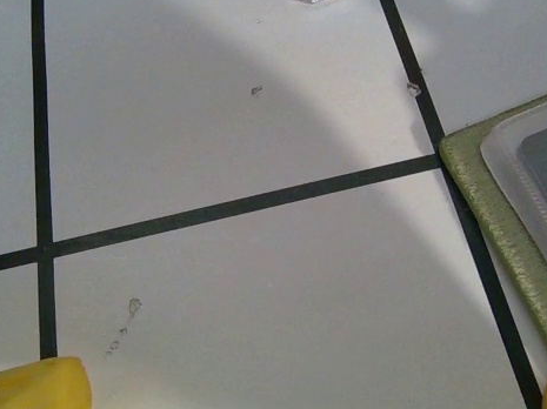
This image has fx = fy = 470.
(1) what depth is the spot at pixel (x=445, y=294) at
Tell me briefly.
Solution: About 10.0 centimeters.
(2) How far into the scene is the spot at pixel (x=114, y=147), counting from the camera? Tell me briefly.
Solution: About 12.4 centimeters from the camera.
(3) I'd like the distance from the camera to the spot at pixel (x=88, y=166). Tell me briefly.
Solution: Approximately 12.3 centimeters.
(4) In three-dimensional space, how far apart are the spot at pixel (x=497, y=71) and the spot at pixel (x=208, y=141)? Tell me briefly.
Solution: Around 7.7 centimeters.
